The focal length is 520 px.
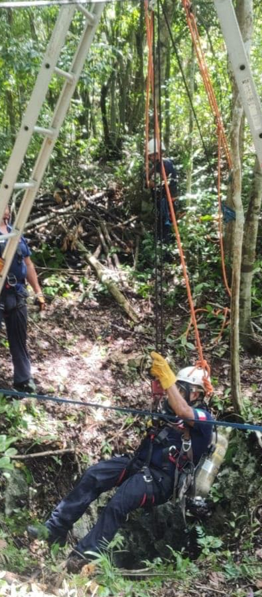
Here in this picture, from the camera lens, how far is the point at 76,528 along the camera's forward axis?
15.1 feet

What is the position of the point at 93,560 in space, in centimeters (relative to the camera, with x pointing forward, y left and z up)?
(397, 30, -206)

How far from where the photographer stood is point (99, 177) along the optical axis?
10338 mm

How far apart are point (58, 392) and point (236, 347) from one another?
1.97m

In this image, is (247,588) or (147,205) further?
(147,205)

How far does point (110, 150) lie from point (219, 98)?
3.62 m

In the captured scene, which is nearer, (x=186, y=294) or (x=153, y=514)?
(x=153, y=514)

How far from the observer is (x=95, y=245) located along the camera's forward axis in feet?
28.7

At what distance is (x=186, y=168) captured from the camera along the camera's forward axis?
921 centimetres

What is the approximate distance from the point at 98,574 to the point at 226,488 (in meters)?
1.74

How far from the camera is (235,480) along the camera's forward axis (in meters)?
5.00

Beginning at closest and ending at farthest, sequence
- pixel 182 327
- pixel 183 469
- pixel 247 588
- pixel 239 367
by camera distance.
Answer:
pixel 247 588
pixel 183 469
pixel 239 367
pixel 182 327

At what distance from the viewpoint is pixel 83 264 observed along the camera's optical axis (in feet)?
27.4

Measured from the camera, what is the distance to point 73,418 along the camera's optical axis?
17.3 feet

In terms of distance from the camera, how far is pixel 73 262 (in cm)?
846

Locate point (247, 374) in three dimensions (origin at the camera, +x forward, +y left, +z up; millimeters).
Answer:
(6093, -1357, -902)

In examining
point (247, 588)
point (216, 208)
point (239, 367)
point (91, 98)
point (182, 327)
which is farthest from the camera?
point (91, 98)

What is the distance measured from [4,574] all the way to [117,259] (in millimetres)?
5858

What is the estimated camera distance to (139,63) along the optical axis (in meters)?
14.7

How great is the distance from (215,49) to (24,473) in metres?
11.5

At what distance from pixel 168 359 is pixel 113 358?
2.26 ft

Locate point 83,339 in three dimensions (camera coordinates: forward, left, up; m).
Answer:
(6.82, 0.62, -0.54)

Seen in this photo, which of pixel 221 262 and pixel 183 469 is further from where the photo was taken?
pixel 221 262
